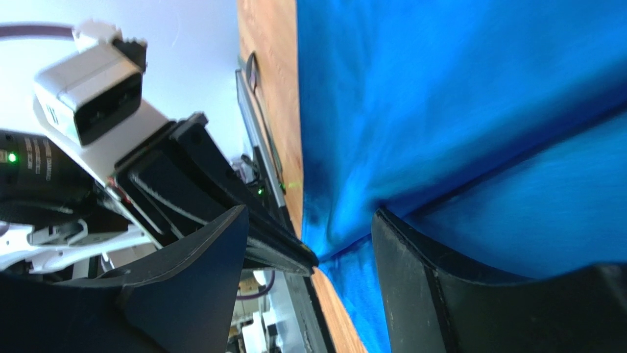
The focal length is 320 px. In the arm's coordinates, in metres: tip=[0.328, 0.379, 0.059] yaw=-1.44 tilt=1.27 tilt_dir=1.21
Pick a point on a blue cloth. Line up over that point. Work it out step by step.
Blue cloth: at (464, 91)
Where the gripper would land: (373, 199)
Offset right in the image ≈ 0.041 m
Offset up in the image ≈ 0.059 m
Image right, in the arm's axes = (cos(yaw), sin(yaw)) = (cos(-1.44), sin(-1.44)) = (0.130, -0.991)
Image up, in the arm's axes = (-sin(yaw), cos(yaw)) = (0.991, 0.130)
Move = offset right × image right + offset up × image up = 0.041 × (0.130, -0.991) + 0.059 × (0.991, 0.130) = (0.064, -0.033) m
Target = tip + move = (0.328, 0.379) + (0.064, -0.033) = (0.392, 0.346) m
Distance to move = √(0.064² + (-0.033)²) = 0.072 m
Lined up before the move (within 0.02 m)? 0.072 ≥ 0.02, so no
